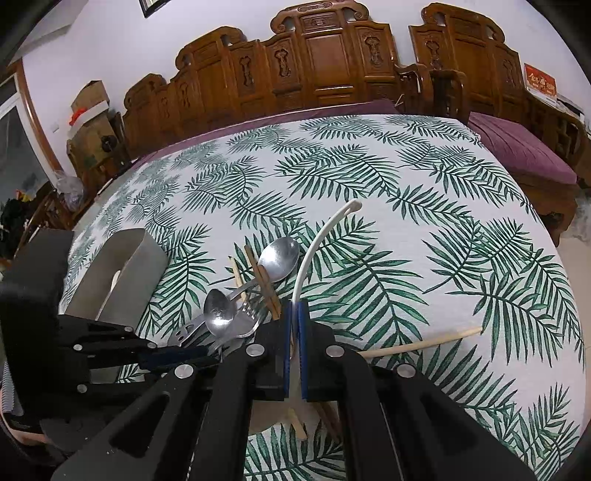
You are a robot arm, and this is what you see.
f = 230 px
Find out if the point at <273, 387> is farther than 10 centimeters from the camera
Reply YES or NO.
NO
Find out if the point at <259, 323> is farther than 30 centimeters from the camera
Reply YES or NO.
NO
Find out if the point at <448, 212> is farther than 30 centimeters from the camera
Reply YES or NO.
NO
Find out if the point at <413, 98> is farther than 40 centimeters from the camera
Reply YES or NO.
YES
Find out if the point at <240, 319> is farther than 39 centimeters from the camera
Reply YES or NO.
NO
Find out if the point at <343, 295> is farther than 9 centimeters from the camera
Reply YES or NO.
YES
